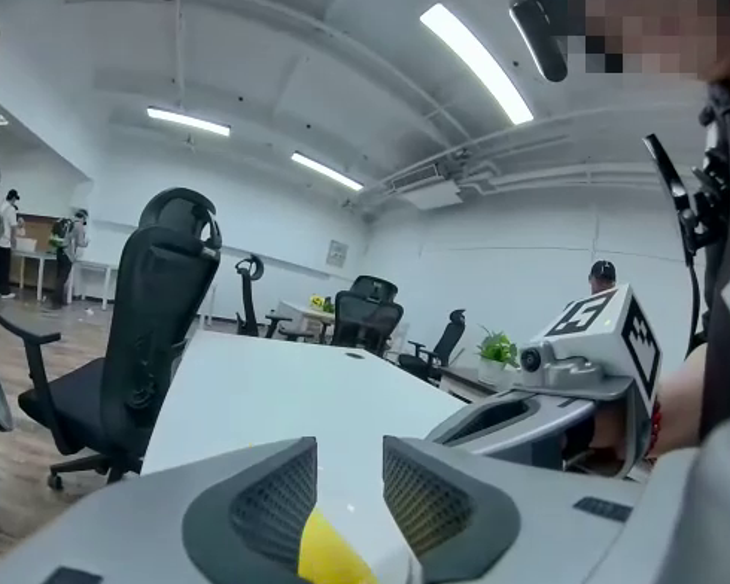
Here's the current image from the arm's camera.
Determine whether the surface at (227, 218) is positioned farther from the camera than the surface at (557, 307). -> yes
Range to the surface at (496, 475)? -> From the lens, the surface at (496, 475) is about 0.06 m away.
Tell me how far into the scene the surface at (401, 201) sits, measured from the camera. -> The estimated depth of the surface at (401, 201) from the camera is 4.65 m.
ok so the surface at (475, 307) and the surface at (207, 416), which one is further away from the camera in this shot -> From the camera's viewpoint, the farther of the surface at (475, 307) and the surface at (207, 416) is the surface at (475, 307).
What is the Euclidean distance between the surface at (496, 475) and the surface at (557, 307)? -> The actual distance between the surface at (496, 475) and the surface at (557, 307) is close to 2.92 m.
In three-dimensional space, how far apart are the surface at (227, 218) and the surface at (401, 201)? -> distance from the surface at (227, 218) to the surface at (401, 201) is roughly 3.41 m
